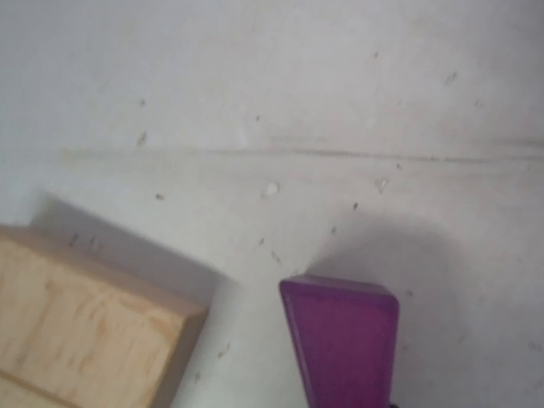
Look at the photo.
The camera depth at the point at x=63, y=274 is 4.0 inches.
From the viewpoint of this photo, the point at x=330, y=230 is 4.1 inches away.
The point at x=179, y=1 appears at a camera distance of 4.9 inches.
The segment joining the point at x=95, y=302 and the point at x=511, y=313 has a length of 4.5 inches.
The distance from the point at x=330, y=230 to the point at x=179, y=1 is 3.2 inches.
Judging by eye, the point at x=264, y=302 is 4.1 inches from the camera.
Straight-line distance, the point at x=264, y=302 to the point at x=541, y=249: 3.3 inches.
